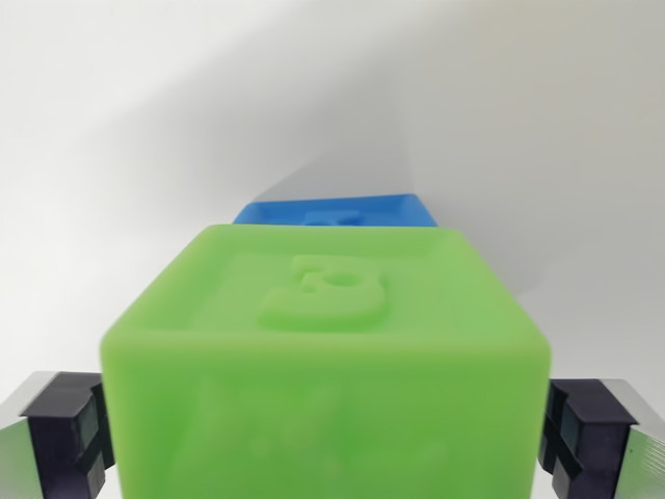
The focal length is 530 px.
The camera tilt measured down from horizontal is 73 deg.
